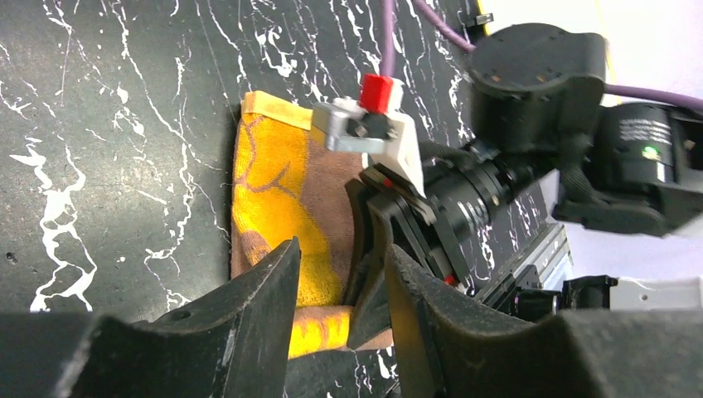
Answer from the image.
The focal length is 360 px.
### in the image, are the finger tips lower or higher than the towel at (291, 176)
lower

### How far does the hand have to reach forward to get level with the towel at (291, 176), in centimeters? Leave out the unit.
10.6

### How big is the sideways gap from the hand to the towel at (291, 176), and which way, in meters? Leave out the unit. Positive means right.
-0.039

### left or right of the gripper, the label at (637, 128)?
right

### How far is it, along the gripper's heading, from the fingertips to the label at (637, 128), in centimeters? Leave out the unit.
10.1

